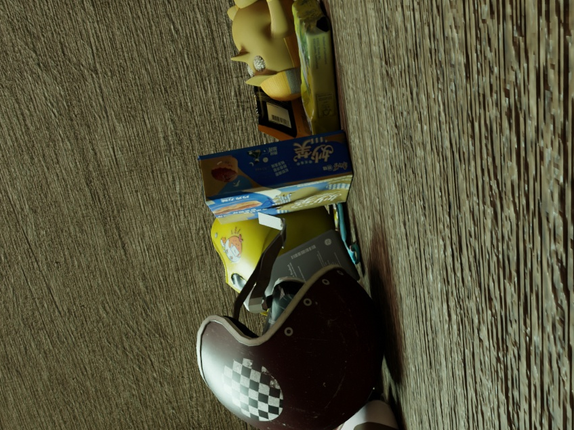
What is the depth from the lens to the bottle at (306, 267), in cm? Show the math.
Opposite edges: (244, 303), (356, 267)
Real span across the view ≈ 17.7 cm
Apparent span = √((356 - 244)² + (303 - 267)²) = 118 px
Focal length ≈ 620 px
Depth = focal length · real span / apparent span = 620 · 17.7 / 118 = 93.0 cm
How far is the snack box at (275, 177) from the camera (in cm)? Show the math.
Opposite edges: (203, 191), (351, 164)
Real span across the view ≈ 21.9 cm
Apparent span = √((351 - 203)² + (191 - 164)²) = 150 px
Depth = focal length · real span / apparent span = 620 · 21.9 / 150 = 90.5 cm
